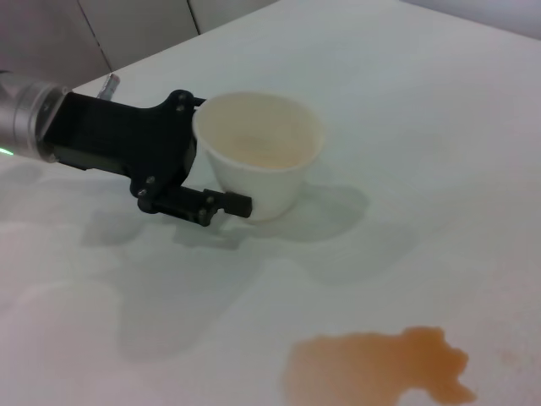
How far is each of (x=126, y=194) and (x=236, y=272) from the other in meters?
0.152

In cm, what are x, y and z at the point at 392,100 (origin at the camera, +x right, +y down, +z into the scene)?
(10.6, -9.5, 46.6)

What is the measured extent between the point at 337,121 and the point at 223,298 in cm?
20.8

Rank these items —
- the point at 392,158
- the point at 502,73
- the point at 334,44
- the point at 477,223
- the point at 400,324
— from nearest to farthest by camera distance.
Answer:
the point at 400,324
the point at 477,223
the point at 392,158
the point at 502,73
the point at 334,44

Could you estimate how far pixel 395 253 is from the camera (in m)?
0.328

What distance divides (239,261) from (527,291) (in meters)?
0.177

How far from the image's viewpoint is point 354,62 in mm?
538

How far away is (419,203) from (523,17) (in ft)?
0.887

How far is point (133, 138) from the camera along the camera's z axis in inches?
11.88

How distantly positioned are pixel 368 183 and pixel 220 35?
39.1 cm

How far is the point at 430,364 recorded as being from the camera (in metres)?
0.266

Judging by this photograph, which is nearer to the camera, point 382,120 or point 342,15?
point 382,120

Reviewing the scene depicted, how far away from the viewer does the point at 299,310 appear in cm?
30.9

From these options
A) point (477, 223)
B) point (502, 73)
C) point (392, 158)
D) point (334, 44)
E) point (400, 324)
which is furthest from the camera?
point (334, 44)

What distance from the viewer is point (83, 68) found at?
4.500 feet

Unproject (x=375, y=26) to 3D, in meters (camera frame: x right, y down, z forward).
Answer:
(0.114, -0.204, 0.591)

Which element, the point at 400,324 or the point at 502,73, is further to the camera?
the point at 502,73

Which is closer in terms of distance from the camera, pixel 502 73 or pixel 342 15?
pixel 502 73

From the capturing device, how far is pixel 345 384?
26.7cm

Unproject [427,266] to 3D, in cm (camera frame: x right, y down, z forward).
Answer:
(9.3, 3.8, 31.5)

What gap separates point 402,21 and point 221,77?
0.705 ft

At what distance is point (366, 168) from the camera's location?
0.399 meters

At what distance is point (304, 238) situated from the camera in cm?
35.5
